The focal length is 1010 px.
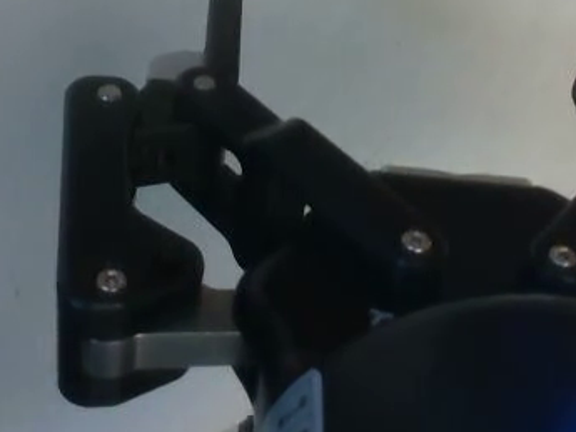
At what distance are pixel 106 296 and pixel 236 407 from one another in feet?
1.091

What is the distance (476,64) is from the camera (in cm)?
35.3

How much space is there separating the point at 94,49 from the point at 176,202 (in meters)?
0.077

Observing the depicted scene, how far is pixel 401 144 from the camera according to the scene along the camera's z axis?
0.375 metres

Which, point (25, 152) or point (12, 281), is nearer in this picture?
point (25, 152)

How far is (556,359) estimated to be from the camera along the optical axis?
0.116 metres

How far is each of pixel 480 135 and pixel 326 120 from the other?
0.187 feet

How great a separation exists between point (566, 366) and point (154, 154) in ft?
0.283

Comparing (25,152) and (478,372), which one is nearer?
(478,372)

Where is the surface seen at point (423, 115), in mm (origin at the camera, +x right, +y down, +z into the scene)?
(49, -36, 367)

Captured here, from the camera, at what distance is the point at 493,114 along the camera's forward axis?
1.201ft

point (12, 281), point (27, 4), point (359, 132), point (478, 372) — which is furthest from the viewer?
point (12, 281)

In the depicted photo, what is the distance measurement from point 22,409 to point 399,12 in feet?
0.850

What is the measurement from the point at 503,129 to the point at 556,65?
31 millimetres

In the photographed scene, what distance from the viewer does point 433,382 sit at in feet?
0.379

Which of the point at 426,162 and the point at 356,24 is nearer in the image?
the point at 356,24

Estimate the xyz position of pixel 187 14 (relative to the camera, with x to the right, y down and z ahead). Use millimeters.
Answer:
(-34, -69, 342)

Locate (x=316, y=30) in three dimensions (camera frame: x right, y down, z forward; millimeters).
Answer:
(10, -64, 345)

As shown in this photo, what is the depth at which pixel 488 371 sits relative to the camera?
0.115 m

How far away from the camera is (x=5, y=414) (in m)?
0.473

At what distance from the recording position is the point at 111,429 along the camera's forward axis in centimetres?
47.9

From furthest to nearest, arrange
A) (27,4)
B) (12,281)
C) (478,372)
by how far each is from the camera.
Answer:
(12,281) > (27,4) > (478,372)

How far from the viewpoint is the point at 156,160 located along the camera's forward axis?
177mm
